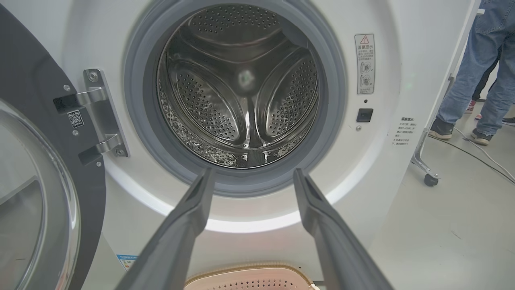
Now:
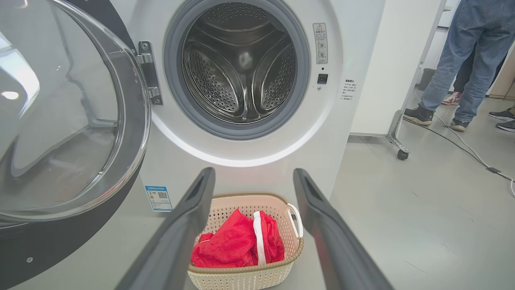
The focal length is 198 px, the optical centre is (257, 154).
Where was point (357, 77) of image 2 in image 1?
[417, 114]
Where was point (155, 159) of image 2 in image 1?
[125, 224]
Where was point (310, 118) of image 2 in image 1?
[344, 170]
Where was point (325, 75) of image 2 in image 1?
[368, 111]
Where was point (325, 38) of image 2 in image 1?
[373, 56]
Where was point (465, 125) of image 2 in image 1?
[488, 138]
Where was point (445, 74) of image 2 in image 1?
[465, 85]
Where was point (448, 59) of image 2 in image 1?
[468, 67]
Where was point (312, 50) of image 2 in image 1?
[352, 75]
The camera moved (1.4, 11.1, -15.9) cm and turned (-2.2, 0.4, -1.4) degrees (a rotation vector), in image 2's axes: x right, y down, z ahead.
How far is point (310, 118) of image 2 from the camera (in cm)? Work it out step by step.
In image 1: (344, 170)
Lens distortion: small
Corrected for the turn = (344, 170) rotated by (2.2, -0.4, 1.4) degrees = (342, 164)
Disparity in y = 164 − 118 = 46 px
Pixels from centre = 164 − 154 = 10 px
Depth = (focal length × move down − pixels from centre × move ahead) ÷ disparity = (198 × 11.1 − 10 × (-15.9)) ÷ 46 = (2197.8 − (-159)) ÷ 46 = 2356.8 ÷ 46 = 51.2 cm
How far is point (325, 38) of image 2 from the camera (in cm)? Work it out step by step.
In image 1: (373, 56)
Lens distortion: small
Corrected for the turn = (373, 56) rotated by (2.2, -0.4, 1.4) degrees = (376, 50)
Disparity in x = 376 − 325 = 51 px
Pixels from centre = 376 − 257 = 119 px
Depth = (focal length × move right − pixels from centre × move ahead) ÷ disparity = (198 × 1.4 − 119 × (-15.9)) ÷ 51 = (277.2 − (-1892.1)) ÷ 51 = 2169.3 ÷ 51 = 42.5 cm
